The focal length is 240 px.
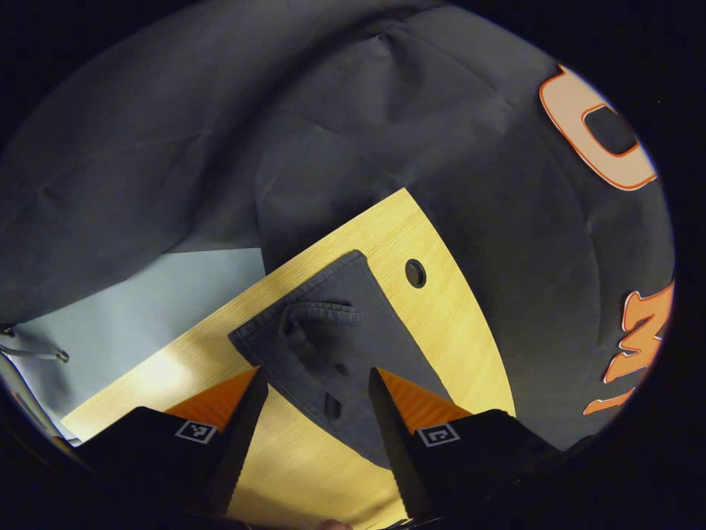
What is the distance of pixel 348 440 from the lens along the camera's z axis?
23.5cm

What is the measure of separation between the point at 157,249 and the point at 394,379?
3.038 feet

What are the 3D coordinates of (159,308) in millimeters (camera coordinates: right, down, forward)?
(-804, 210, 729)

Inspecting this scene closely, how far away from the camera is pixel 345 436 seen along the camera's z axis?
0.768 ft

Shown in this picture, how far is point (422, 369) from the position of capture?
352 mm

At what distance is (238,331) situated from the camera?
0.22m

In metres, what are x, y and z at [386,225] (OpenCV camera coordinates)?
(0.062, -0.081, 0.421)

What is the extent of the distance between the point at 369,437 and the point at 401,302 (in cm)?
25.0

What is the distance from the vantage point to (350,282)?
1.052ft

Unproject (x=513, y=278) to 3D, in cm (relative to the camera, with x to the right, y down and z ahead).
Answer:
(39.5, 3.4, 47.7)

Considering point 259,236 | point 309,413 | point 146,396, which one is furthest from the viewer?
point 259,236

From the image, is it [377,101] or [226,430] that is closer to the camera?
[226,430]

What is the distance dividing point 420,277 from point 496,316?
33.5cm

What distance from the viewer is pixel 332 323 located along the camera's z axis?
0.924 ft

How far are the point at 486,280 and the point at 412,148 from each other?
1.320 ft

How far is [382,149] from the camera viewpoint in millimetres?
512

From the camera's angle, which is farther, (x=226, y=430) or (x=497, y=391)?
(x=497, y=391)

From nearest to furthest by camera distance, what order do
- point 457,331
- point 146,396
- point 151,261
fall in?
point 146,396 < point 457,331 < point 151,261

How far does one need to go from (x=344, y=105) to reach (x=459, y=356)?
2.277ft

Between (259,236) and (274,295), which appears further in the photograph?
(259,236)

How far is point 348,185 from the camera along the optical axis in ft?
2.03

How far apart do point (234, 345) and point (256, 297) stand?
6.8 cm

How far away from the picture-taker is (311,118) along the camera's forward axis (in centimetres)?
47.6
